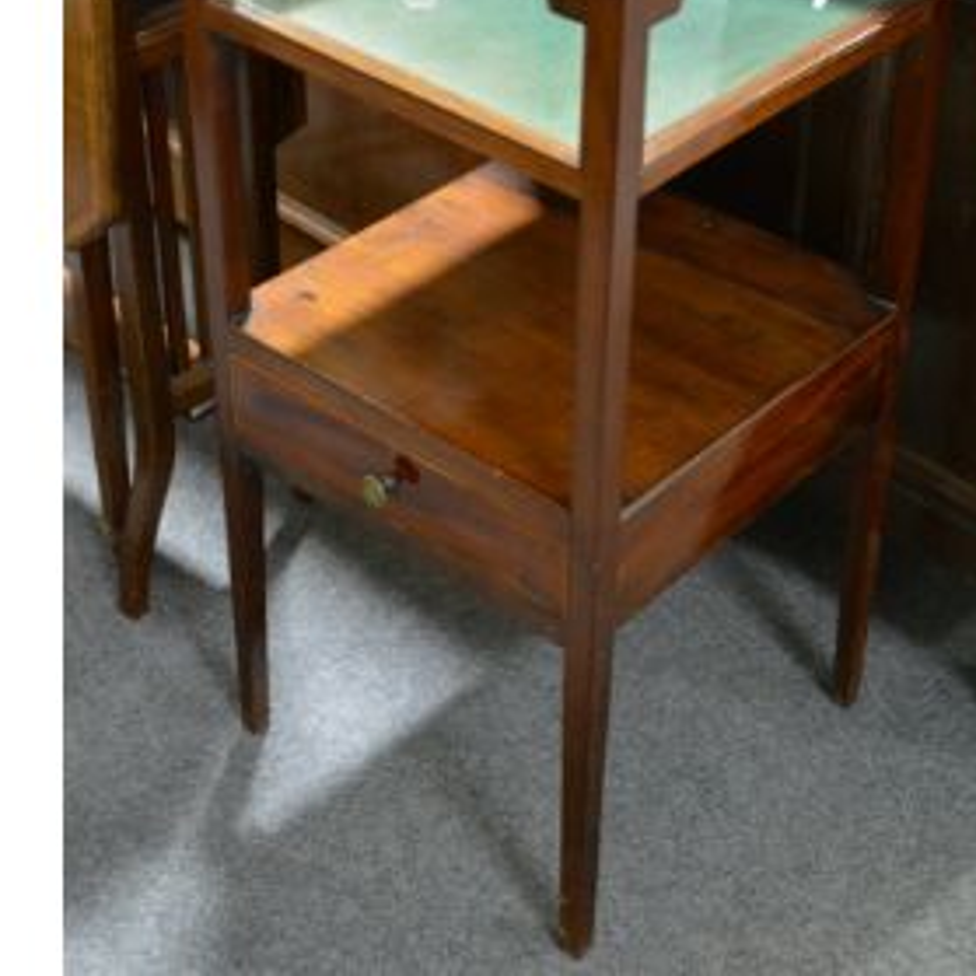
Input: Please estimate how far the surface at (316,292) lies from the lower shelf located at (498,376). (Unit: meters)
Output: 0.16m
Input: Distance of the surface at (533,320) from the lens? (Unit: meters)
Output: 2.19m
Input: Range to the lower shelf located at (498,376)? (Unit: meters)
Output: 2.12m
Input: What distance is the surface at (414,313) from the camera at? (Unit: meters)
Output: 2.18m
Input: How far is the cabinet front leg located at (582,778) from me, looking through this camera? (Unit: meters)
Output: 2.11m
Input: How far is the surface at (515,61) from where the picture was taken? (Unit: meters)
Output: 1.94m
